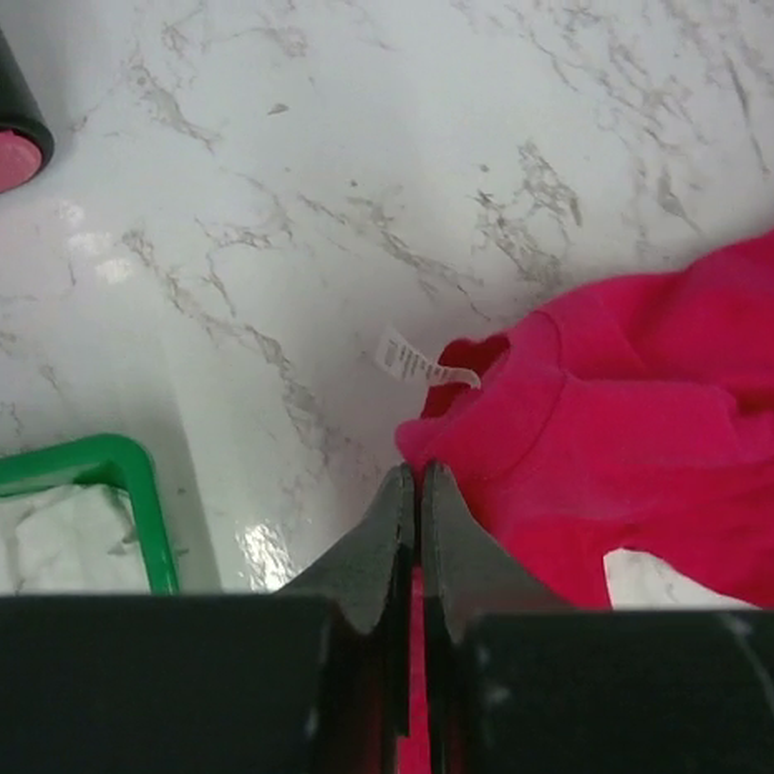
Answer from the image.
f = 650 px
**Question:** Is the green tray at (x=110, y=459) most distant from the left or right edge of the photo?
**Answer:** Right

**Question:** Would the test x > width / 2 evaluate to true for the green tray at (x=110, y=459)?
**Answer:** No

